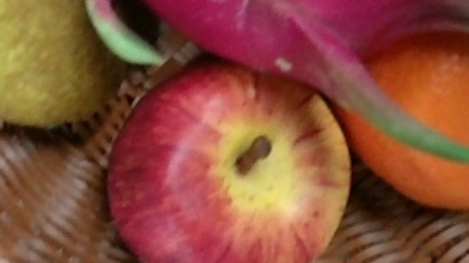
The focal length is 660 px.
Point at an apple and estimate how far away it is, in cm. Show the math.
Pixel: (230, 156)
Endpoints: (117, 137), (336, 224)
Size in pixels = √((336 - 117)² + (224 - 137)²) = 236 px
Real size ≈ 6.7 cm
Depth = focal length · real size / size in pixels = 660 · 6.7 / 236 = 18.7 cm
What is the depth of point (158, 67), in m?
0.23
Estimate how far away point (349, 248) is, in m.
0.22
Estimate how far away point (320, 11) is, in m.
0.15
